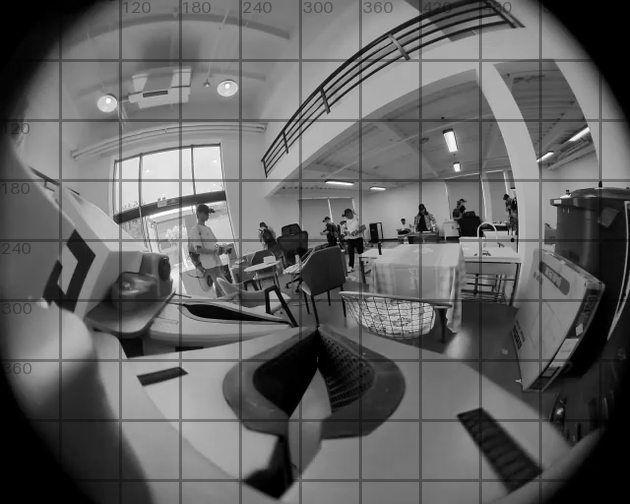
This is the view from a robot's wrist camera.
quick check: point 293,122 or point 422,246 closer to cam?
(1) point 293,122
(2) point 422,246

(2)

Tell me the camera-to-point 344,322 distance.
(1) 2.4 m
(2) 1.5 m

(2)

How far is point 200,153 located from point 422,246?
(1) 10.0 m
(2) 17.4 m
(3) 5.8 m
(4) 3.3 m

(3)

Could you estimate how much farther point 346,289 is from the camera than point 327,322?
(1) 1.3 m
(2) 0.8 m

(2)

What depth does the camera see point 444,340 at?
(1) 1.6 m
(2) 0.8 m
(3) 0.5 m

(2)

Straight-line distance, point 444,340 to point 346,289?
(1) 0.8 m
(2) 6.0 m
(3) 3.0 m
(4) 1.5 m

(4)

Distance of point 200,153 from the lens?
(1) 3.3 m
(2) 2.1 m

(1)

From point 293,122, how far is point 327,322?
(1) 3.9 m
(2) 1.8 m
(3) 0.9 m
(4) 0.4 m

(1)

